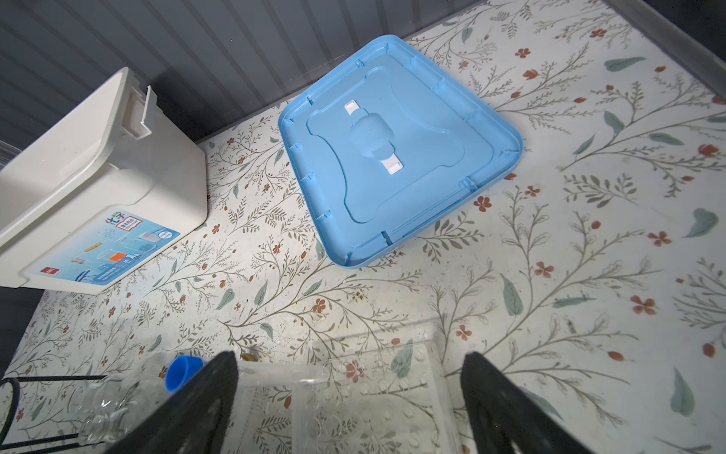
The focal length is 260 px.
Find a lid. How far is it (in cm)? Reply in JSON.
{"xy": [397, 144], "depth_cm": 34.1}
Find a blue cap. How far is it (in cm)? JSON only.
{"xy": [185, 366], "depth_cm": 13.1}
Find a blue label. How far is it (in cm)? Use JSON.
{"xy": [119, 240], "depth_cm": 39.3}
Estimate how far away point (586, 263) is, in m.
0.214
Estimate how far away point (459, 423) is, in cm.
20.4
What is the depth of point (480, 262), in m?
0.246
